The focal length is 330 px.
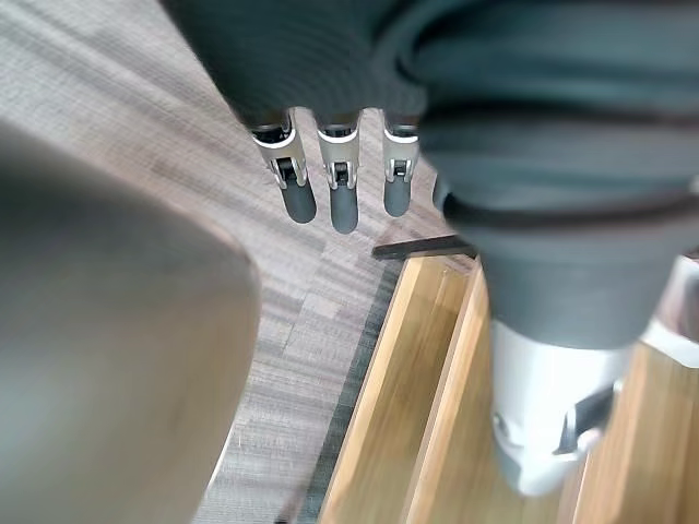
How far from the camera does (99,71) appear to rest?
0.46m

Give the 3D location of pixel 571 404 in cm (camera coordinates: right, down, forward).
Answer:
(4.6, 2.9, 7.1)

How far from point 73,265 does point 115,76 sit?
0.57m

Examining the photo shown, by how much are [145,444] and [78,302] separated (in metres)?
0.04

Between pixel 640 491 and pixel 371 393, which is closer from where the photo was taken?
pixel 640 491

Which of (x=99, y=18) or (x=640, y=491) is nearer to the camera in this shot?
(x=640, y=491)

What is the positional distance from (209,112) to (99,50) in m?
0.15

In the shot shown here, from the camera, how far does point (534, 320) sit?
2.73 inches

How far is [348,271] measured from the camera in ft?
2.13

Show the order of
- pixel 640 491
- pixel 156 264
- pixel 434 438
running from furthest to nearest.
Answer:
1. pixel 434 438
2. pixel 640 491
3. pixel 156 264

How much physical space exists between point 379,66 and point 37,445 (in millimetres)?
98

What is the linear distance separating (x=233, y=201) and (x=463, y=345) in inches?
16.55

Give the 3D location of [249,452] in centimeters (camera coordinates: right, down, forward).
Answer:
(-18.5, 30.6, 55.6)

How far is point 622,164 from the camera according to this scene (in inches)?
1.97

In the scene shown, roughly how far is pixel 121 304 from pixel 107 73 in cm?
57.0

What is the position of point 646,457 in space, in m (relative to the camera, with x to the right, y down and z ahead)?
(0.239, 0.155, 0.271)

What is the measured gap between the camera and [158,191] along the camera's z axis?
49.4 centimetres

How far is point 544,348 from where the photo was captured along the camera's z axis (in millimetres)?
71

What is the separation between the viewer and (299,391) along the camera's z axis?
597 mm

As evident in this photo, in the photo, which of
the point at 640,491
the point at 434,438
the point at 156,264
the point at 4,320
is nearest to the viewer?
the point at 4,320

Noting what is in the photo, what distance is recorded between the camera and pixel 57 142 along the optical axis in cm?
43.8

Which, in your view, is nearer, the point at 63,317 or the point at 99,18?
the point at 63,317

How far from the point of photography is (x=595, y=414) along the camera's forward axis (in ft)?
0.24
